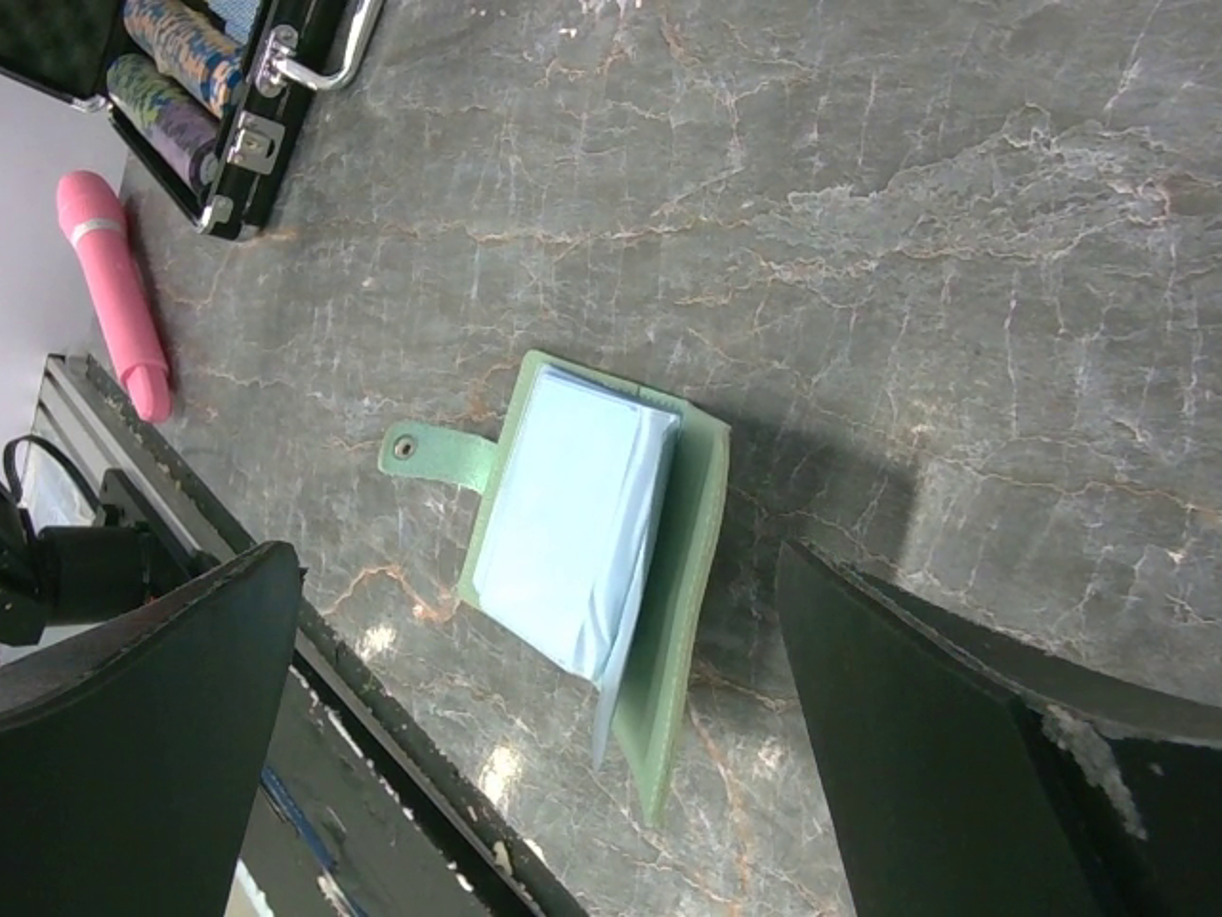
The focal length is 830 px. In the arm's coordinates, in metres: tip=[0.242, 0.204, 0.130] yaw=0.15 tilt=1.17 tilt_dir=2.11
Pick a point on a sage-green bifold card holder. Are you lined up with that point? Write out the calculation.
Sage-green bifold card holder: at (699, 574)
Going straight down, the gripper lands at: (714, 559)
Offset right in the picture ≈ -0.005 m
Offset up in the picture ≈ -0.003 m
Picture right, in the arm's axes = (cos(yaw), sin(yaw)) = (cos(0.15), sin(0.15)) = (0.989, 0.149)
Picture up, in the arm's axes = (-sin(yaw), cos(yaw)) = (-0.149, 0.989)
Move = offset right · picture right + offset up · picture up = -0.005 · (0.989, 0.149) + (-0.003) · (-0.149, 0.989) = (-0.004, -0.004) m
New position = tip + move = (0.242, 0.204) + (-0.004, -0.004) = (0.238, 0.200) m
Length of the move = √((-0.004)² + (-0.004)²) = 0.006 m
Lined up (within 0.02 m)? 0.006 < 0.02, so yes
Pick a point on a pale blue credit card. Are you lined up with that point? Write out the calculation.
Pale blue credit card: at (579, 507)
Going straight down, the gripper lands at: (714, 559)
Offset right in the picture ≈ -0.082 m
Offset up in the picture ≈ 0.020 m
Picture right, in the arm's axes = (cos(yaw), sin(yaw)) = (cos(0.15), sin(0.15)) = (0.989, 0.149)
Picture up, in the arm's axes = (-sin(yaw), cos(yaw)) = (-0.149, 0.989)
Move = offset right · picture right + offset up · picture up = -0.082 · (0.989, 0.149) + 0.020 · (-0.149, 0.989) = (-0.084, 0.008) m
New position = tip + move = (0.242, 0.204) + (-0.084, 0.008) = (0.158, 0.212) m
Length of the move = √((-0.084)² + 0.008²) = 0.084 m
Lined up (within 0.02 m)? 0.084 ≥ 0.02, so no
